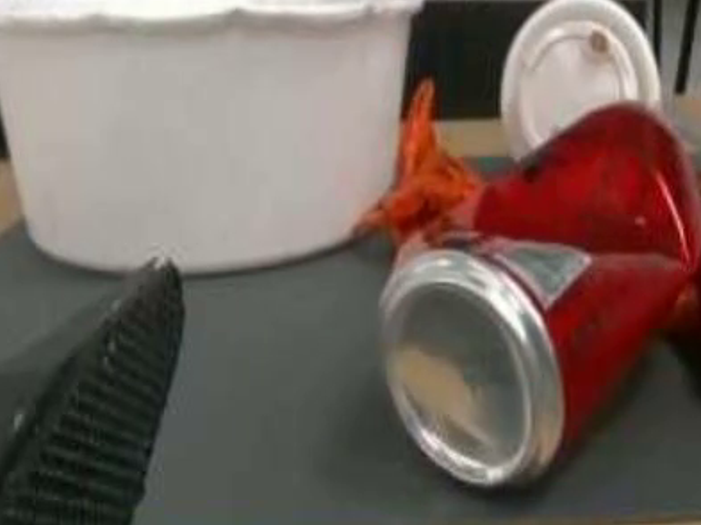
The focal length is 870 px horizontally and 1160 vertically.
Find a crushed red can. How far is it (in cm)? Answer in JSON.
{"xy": [519, 316], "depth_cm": 20.1}
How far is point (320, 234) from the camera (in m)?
0.392
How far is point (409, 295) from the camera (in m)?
0.211
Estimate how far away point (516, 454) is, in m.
0.212
